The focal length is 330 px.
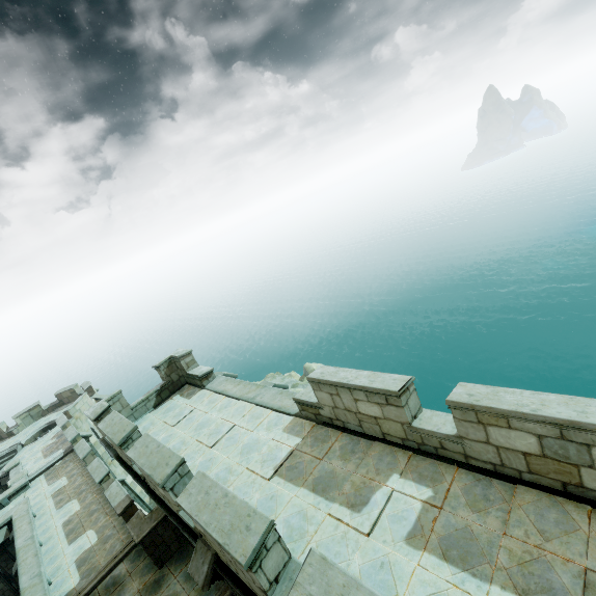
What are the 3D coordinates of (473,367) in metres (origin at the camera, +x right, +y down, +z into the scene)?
(27.51, 10.93, 52.13)

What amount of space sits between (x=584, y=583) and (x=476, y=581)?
45.9 inches

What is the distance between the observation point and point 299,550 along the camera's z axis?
560cm

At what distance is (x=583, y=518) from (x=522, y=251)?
3416 inches

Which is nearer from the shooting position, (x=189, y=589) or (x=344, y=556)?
(x=344, y=556)

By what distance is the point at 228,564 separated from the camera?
5570mm

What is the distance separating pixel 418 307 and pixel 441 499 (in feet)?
252

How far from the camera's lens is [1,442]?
99.9ft

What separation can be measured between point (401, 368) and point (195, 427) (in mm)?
48770

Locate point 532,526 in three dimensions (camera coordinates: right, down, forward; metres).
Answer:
(3.21, 3.15, 4.61)

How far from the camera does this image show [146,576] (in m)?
11.8

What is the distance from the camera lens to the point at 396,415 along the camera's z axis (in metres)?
6.38

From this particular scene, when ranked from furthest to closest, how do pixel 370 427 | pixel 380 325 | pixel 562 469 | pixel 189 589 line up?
pixel 380 325 → pixel 189 589 → pixel 370 427 → pixel 562 469

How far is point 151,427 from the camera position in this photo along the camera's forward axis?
11655 millimetres

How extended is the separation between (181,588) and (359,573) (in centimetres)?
937

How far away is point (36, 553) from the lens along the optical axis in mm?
14677

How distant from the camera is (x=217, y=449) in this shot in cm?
907

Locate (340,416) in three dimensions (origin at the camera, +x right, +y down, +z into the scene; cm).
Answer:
(97, 275, 766)

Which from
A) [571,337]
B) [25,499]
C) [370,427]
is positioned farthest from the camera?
[571,337]

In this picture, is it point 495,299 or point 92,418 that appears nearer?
point 92,418

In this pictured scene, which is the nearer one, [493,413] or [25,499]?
[493,413]

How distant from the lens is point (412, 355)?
181 ft

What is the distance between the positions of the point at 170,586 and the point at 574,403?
13.2 meters
